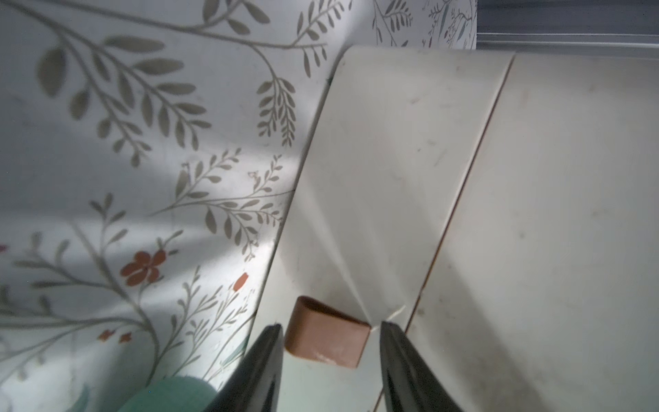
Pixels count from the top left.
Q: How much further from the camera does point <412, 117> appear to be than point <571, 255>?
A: 1.1 inches more distance.
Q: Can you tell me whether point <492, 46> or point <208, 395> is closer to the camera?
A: That would be point <208, 395>.
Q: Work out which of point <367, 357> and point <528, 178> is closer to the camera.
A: Point <528, 178>.
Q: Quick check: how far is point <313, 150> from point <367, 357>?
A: Close to 3.8 inches.
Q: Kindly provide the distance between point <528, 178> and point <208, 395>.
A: ~5.5 inches
